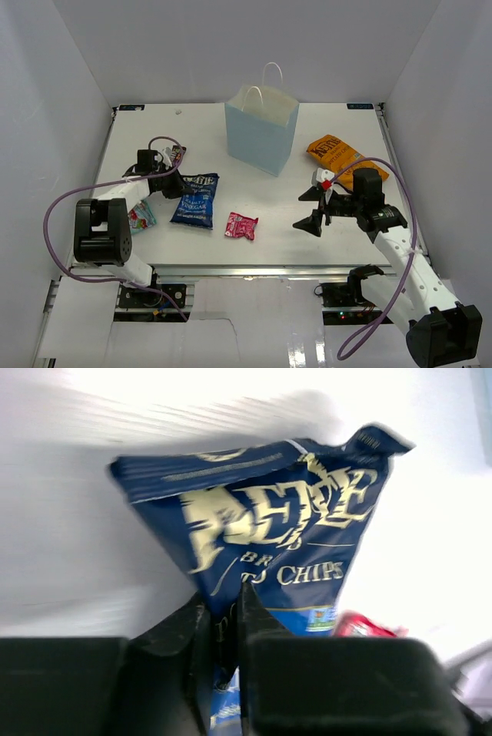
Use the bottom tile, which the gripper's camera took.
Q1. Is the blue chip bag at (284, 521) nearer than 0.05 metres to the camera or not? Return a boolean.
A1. False

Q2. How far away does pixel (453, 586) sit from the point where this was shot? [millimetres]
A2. 408

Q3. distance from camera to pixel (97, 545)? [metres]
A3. 0.137

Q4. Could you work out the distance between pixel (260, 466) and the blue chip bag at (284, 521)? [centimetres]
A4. 2.4

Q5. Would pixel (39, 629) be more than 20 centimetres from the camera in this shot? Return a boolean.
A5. False

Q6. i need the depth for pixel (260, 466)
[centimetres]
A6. 11.6

